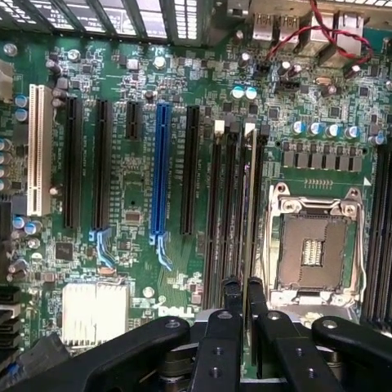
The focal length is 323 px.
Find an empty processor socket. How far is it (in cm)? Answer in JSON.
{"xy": [311, 253], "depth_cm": 24.3}
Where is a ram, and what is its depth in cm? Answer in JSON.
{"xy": [247, 197], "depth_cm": 23.2}
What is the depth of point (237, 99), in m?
0.227
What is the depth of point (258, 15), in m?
0.210
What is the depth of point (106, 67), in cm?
22.2
